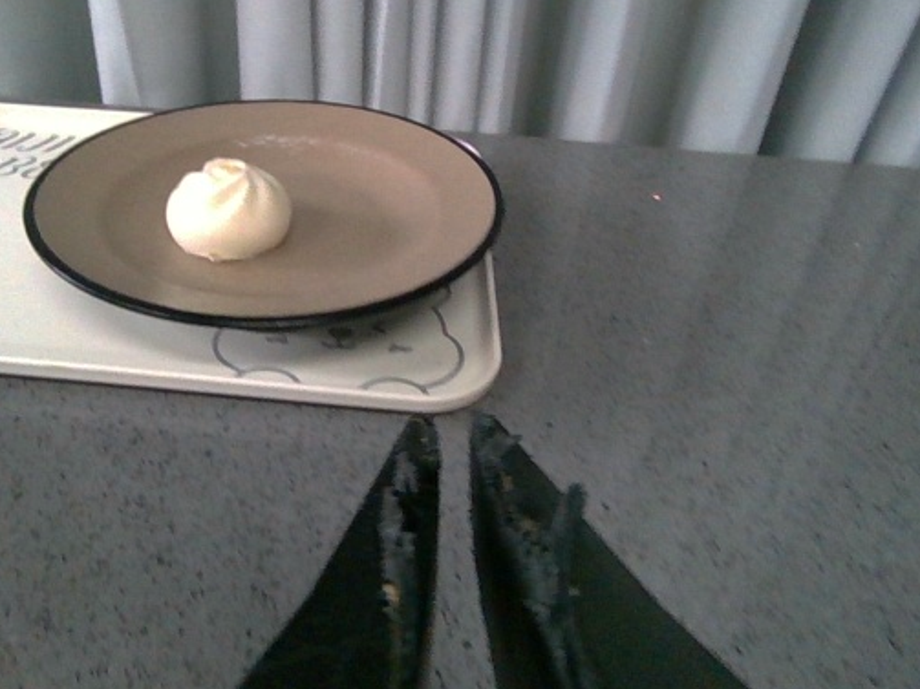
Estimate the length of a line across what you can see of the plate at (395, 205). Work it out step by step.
Actual size ≈ 21.8 cm
Edges: (24, 214), (502, 214)
Apparent size = 502 - 24 = 478 px
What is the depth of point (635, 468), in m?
0.285
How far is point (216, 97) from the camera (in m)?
0.612
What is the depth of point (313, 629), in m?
0.062
